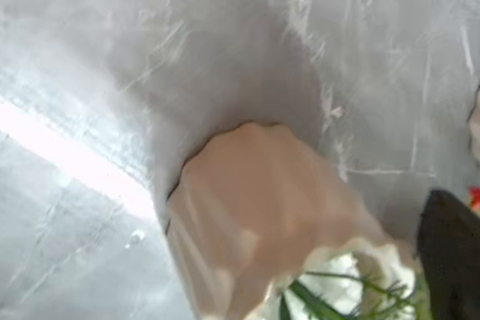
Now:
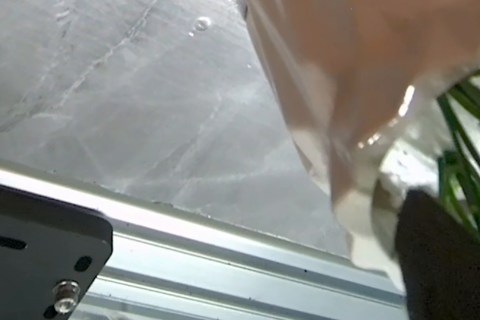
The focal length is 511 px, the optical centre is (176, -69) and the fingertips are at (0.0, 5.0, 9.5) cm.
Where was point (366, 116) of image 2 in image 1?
[246, 305]
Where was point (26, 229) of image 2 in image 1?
out of view
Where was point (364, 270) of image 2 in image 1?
out of view
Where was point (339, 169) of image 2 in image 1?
out of view
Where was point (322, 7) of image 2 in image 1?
[222, 229]
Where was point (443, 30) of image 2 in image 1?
[285, 251]
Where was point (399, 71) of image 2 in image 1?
[263, 276]
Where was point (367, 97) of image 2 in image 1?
[247, 292]
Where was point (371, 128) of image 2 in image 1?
[253, 311]
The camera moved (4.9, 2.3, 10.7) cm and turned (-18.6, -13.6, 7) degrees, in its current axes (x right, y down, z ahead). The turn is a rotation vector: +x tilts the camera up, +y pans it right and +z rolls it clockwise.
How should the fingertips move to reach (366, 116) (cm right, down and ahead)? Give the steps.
Same point in image 1: (246, 305)
Lens distortion: small, but non-square pixels can throw off triangulation
Depth ~ 10.3 cm
Right of the camera ~ 3.8 cm
Down from the camera ~ 3.5 cm
Offset = (right, down, depth) - fingertips = (3.8, 3.5, 10.3) - (0.0, 5.0, 9.5) = (3.8, -1.5, 0.8) cm
If I closed now, would that point be between the fingertips? maybe
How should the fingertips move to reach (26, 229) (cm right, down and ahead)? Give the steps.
Same point in image 1: out of view, so can't triangulate
Depth ~ 20.9 cm
Right of the camera ~ -6.1 cm
Down from the camera ~ 11.4 cm
Offset = (right, down, depth) - fingertips = (-6.1, 11.4, 20.9) - (0.0, 5.0, 9.5) = (-6.1, 6.4, 11.4) cm
If I closed now, would that point be between the fingertips? no
